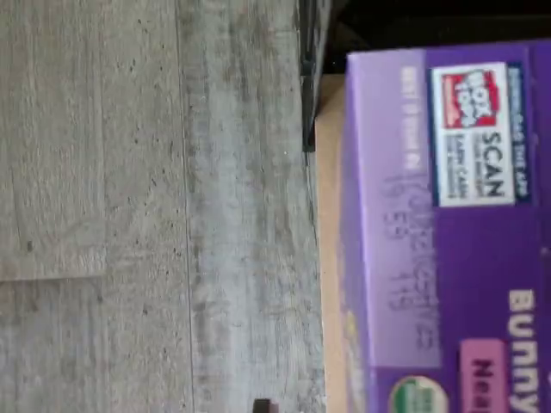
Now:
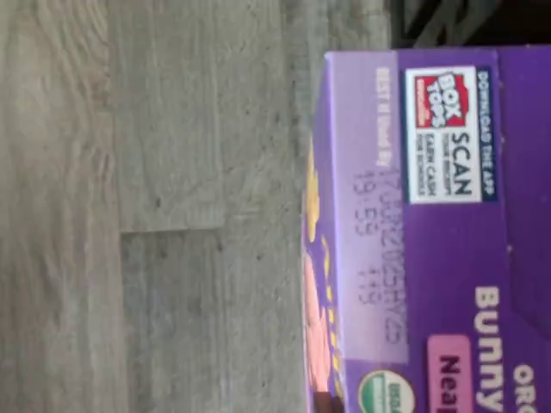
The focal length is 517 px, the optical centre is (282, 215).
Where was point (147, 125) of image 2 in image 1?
[20, 155]
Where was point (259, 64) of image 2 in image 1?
[150, 87]
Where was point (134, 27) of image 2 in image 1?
[10, 45]
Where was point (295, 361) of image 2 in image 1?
out of view
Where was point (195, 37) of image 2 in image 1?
[78, 56]
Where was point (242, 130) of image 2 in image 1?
[129, 161]
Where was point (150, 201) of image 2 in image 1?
[20, 244]
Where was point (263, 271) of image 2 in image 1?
[151, 327]
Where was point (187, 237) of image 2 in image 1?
[62, 286]
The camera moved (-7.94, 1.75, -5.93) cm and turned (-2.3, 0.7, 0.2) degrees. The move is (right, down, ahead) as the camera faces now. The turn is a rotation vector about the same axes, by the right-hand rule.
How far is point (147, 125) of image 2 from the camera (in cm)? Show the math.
Match in image 1: (20, 155)
Lens distortion: small
With the camera's turn undone = (20, 155) rotated by (2.3, -0.7, -0.2) degrees = (10, 134)
Disparity in x = 10 - 147 = -137 px
Pixels from centre = 10 - 282 = -272 px
Depth = (focal length · move right - pixels from centre · move ahead) / disparity = (517 · (-7.94) - (-272) · (-5.93)) / (-137) = (-4104.98 - 1612.96) / (-137) = -5717.94 / (-137) = 41.7 cm
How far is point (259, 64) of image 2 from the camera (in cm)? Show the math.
Match in image 1: (150, 87)
Lens distortion: small
With the camera's turn undone = (150, 87) rotated by (2.3, -0.7, -0.2) degrees = (141, 65)
Disparity in x = 141 - 259 = -118 px
Pixels from centre = 141 - 282 = -141 px
Depth = (focal length · move right - pixels from centre · move ahead) / disparity = (517 · (-7.94) - (-141) · (-5.93)) / (-118) = (-4104.98 - 836.13) / (-118) = -4941.11 / (-118) = 41.9 cm
